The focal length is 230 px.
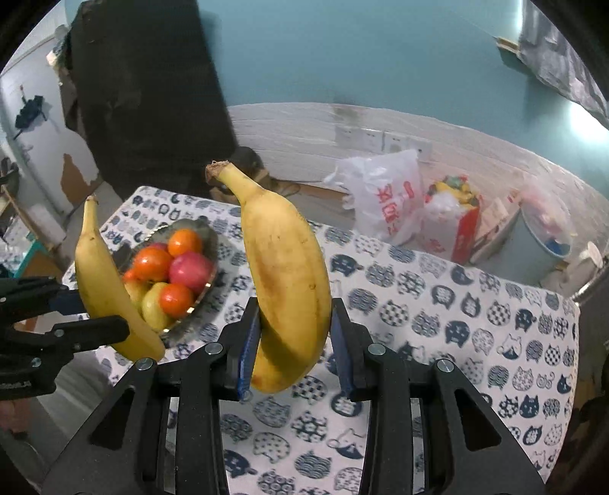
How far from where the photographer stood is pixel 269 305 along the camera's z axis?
10.1 centimetres

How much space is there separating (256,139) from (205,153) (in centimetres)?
23.2

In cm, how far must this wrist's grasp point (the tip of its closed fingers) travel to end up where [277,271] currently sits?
4.2

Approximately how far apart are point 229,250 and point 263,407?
0.263 metres

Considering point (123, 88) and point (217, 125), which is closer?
point (123, 88)

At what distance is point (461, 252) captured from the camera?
59.4cm

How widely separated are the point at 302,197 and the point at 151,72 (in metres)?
0.820

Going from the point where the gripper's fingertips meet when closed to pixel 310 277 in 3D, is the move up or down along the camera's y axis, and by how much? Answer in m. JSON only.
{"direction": "up", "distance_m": 0.023}

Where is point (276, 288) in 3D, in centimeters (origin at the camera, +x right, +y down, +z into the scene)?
(-0.8, 1.8, 9.8)

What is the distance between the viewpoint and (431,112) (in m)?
0.533

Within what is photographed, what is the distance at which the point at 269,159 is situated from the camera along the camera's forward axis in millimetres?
1015

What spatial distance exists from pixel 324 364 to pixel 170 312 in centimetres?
20.3

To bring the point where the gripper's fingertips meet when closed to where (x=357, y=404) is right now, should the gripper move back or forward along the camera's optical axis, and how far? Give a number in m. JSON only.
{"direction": "forward", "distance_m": 0.092}

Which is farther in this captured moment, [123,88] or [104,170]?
[104,170]

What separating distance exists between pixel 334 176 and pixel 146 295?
635 millimetres

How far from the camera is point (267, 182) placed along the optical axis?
3.446 feet

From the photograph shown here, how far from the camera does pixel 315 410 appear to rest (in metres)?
0.223

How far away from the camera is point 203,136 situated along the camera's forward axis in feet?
2.771

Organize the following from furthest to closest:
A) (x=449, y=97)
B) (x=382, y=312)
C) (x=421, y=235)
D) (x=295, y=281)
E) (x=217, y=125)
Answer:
(x=217, y=125)
(x=421, y=235)
(x=449, y=97)
(x=382, y=312)
(x=295, y=281)

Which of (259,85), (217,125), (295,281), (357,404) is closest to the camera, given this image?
(295,281)

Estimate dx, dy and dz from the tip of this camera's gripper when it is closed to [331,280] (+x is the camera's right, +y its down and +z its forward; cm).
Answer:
(5.1, 1.0, 19.4)

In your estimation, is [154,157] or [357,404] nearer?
[357,404]

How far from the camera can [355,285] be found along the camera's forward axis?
31.3 centimetres

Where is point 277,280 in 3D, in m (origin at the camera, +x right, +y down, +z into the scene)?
(-0.007, 0.014, 0.097)

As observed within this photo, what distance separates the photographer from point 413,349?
250 millimetres

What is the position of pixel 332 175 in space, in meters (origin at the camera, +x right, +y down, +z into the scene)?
(0.125, -0.231, 0.734)

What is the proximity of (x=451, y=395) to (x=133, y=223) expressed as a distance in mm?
685
